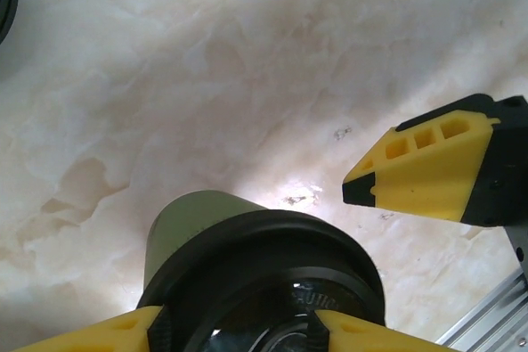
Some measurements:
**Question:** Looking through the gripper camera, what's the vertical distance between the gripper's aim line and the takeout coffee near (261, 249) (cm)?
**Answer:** Up by 1.6 centimetres

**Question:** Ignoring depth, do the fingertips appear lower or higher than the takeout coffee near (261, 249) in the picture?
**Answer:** Lower

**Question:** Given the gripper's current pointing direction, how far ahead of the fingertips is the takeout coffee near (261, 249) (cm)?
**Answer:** 1.3 centimetres

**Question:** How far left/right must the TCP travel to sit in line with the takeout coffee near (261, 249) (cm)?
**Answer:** Right by 0.6 centimetres

